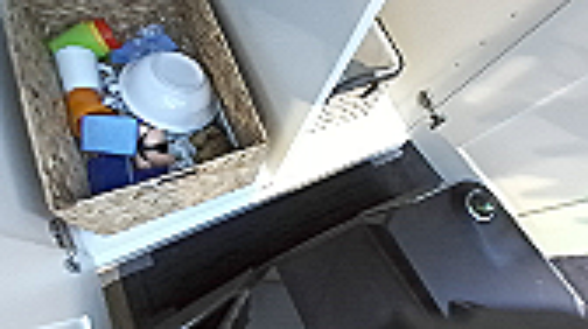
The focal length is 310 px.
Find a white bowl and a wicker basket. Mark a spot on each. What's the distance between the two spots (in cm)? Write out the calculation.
White bowl: at (166, 92), depth: about 58.7 cm
Wicker basket: at (113, 211), depth: about 47.3 cm
Difference in the image plane: about 21.2 cm
Depth difference = 58.7 - 47.3 = 11.4 cm
Straight-line distance = sqrt(difference in the image plane^2 + depth difference^2) = sqrt(21.2^2 + 11.4^2) = 24.1 cm
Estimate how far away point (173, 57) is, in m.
0.616
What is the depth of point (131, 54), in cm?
67.6
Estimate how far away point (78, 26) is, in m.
0.631
